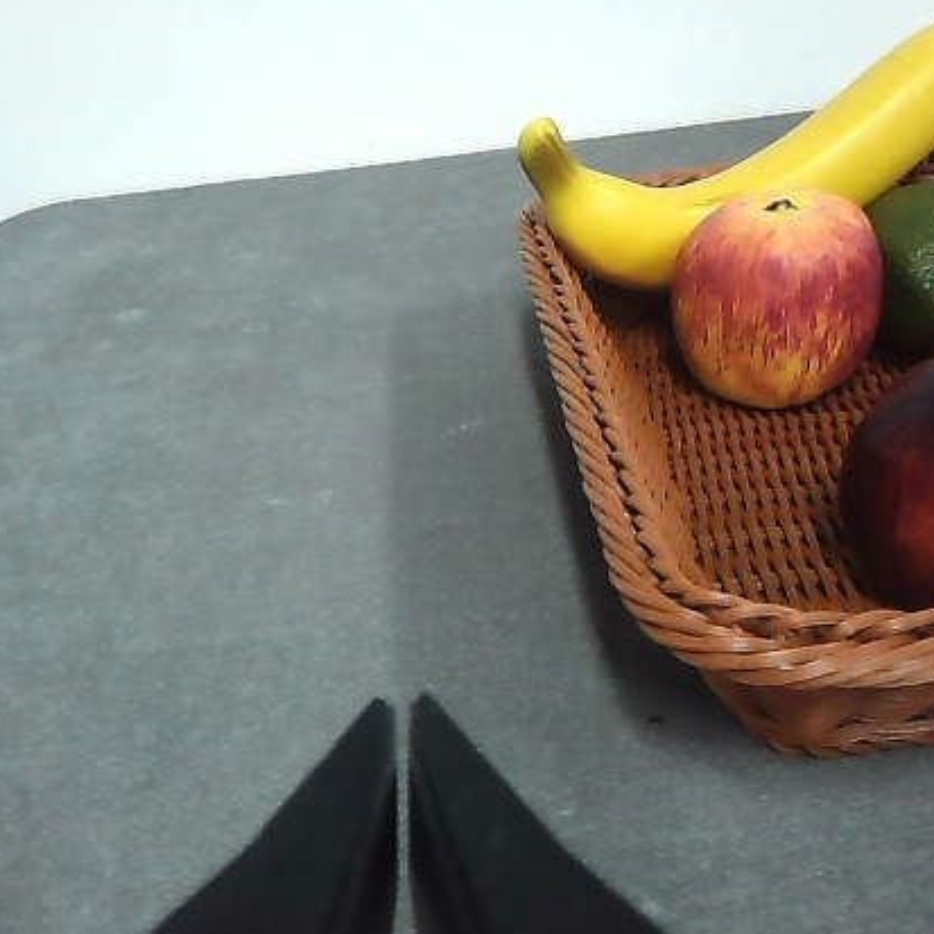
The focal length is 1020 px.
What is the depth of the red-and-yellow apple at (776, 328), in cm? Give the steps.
True size ≈ 7.2 cm
Endpoints: (776, 195), (776, 408)
Apparent size = 408 − 195 = 213 px
Depth = focal length × true size / apparent size = 1020 × 7.2 / 213 = 34.5 cm
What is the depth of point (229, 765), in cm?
27.3
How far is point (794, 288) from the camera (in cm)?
33.0
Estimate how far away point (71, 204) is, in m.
0.714
